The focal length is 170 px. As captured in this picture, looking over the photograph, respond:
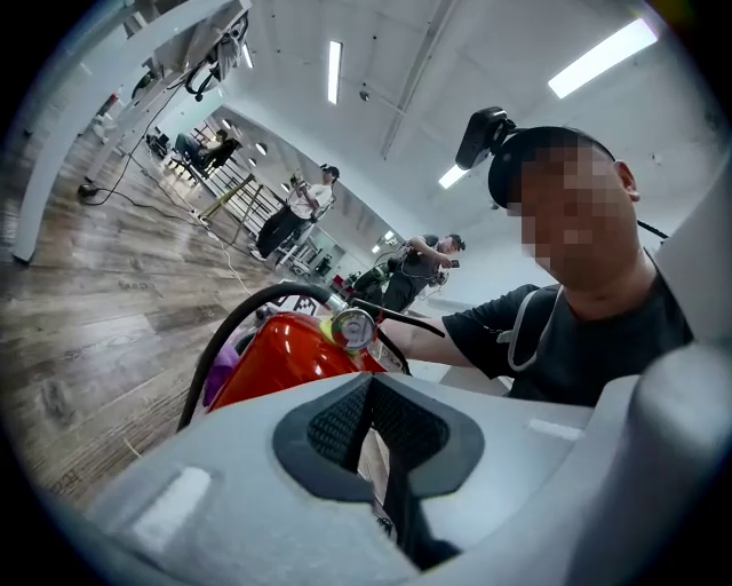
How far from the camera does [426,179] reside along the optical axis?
3.14 metres

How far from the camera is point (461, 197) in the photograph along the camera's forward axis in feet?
9.22

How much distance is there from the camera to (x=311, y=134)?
3221mm

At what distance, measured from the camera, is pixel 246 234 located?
2603 millimetres

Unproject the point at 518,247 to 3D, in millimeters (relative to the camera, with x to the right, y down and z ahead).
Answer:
(2265, -629, 2093)

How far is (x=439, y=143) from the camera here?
2278 millimetres

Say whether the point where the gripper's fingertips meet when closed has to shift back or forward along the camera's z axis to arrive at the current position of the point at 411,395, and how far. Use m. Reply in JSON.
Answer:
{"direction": "back", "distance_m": 0.031}

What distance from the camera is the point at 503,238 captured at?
2.55 m

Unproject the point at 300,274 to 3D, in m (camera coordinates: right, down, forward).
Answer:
(-1.460, -0.336, 3.609)

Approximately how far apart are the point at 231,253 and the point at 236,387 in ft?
5.61

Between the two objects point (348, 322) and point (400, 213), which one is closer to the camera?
point (348, 322)

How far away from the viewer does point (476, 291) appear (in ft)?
7.79

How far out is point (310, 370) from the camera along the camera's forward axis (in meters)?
0.12

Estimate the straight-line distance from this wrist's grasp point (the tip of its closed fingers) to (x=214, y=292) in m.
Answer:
0.97

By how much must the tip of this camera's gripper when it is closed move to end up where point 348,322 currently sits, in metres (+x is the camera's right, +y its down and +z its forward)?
(-0.024, -0.026, 0.033)

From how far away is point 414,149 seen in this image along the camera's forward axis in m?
2.72

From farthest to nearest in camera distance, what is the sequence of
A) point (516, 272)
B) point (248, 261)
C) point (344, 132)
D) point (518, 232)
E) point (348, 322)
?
point (344, 132), point (518, 232), point (516, 272), point (248, 261), point (348, 322)

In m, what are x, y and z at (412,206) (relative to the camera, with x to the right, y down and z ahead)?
(1.021, -1.908, 3.705)

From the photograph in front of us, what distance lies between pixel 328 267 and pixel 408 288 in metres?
4.06

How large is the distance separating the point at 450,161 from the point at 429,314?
9.298 ft

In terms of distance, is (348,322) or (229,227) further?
(229,227)

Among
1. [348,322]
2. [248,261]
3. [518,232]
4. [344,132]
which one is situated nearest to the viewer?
[348,322]

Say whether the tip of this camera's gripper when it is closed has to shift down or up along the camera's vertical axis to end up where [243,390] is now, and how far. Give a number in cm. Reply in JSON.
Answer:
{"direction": "down", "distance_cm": 2.6}

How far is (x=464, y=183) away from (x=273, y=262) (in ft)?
11.44

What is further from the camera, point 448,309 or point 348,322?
point 448,309

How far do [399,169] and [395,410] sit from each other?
437.2 cm

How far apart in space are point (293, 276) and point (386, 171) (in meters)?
3.13
